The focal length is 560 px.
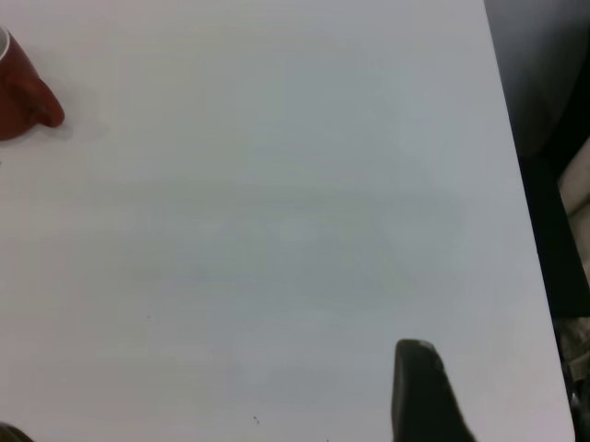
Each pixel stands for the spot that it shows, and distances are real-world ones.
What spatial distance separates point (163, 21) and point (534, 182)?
2.399 ft

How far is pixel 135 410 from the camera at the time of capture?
0.45 meters

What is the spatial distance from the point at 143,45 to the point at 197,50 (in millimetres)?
61

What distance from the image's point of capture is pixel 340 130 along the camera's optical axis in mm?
589

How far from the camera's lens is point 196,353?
47.0cm

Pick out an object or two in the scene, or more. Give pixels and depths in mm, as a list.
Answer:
- red cup (24, 93): 522 mm

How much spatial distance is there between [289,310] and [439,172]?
0.21 meters

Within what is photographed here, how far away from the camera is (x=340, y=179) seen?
56.0 cm

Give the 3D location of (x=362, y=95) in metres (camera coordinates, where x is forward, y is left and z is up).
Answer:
(0.613, -0.079, 0.143)

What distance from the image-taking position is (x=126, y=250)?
0.51 metres

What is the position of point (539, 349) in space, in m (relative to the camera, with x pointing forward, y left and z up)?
(0.483, -0.213, -0.106)

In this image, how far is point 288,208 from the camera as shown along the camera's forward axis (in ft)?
1.77

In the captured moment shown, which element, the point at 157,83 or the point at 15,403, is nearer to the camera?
the point at 15,403

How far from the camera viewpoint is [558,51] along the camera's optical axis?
1085 millimetres

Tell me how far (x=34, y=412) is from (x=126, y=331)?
0.09 meters

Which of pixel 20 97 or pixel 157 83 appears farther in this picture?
pixel 157 83

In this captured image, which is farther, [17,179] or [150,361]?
[17,179]

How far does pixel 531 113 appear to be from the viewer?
1.24 metres
